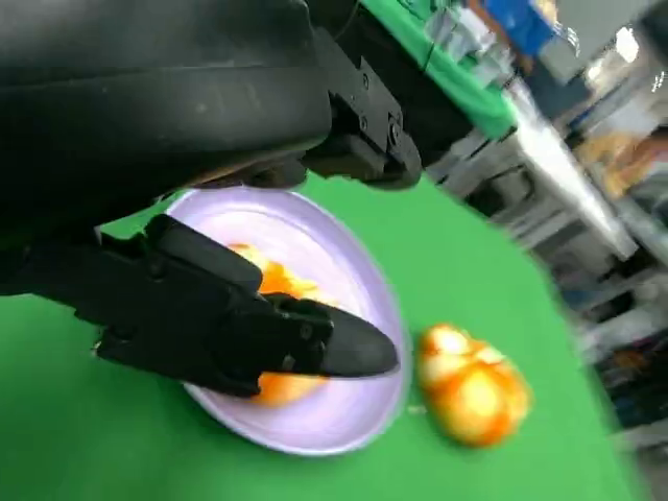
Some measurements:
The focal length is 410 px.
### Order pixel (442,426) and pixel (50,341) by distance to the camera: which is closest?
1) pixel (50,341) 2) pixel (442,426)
1

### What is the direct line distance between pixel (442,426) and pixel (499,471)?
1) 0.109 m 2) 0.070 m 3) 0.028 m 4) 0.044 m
2

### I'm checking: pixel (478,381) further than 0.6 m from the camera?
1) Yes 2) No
2

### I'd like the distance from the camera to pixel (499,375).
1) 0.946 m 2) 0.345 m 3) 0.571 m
2

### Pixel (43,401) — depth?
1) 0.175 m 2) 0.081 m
1

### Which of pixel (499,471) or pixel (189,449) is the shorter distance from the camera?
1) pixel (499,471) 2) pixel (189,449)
2

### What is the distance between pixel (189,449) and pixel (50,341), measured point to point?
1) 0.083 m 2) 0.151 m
1

